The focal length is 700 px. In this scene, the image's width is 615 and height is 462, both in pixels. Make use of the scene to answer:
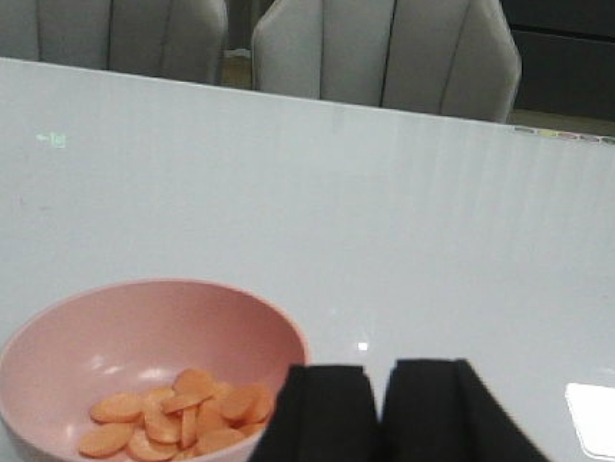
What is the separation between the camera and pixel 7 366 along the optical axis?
0.316 meters

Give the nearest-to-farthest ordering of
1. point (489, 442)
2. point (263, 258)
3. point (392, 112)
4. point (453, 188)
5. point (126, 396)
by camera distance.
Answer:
point (489, 442) < point (126, 396) < point (263, 258) < point (453, 188) < point (392, 112)

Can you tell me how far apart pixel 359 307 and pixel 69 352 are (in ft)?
0.642

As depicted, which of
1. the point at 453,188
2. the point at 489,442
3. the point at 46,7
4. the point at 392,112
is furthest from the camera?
the point at 46,7

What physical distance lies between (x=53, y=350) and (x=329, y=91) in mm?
1046

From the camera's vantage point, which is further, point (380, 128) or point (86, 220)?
point (380, 128)

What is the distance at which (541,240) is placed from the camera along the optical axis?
60.3 centimetres

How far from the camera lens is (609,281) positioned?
54.9 cm

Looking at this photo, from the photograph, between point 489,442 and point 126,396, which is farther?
point 126,396

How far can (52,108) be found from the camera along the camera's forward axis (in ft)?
2.567

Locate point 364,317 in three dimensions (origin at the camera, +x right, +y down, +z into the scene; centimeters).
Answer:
(3.9, 5.8, 47.3)

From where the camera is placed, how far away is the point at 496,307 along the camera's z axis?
49.8cm

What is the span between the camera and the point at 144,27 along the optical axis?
1379mm

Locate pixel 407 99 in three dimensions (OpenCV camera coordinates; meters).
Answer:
(0.191, -0.250, 1.330)

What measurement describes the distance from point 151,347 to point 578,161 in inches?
23.10

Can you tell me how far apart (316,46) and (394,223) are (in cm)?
77.4

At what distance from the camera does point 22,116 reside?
29.59 inches

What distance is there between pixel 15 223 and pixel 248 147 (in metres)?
0.259

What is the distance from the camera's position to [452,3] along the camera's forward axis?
1.275 meters

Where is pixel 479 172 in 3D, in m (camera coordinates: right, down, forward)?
(0.181, -0.061, 0.732)

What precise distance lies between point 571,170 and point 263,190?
0.357m

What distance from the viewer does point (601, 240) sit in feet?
2.017

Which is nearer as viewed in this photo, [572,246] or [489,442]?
[489,442]
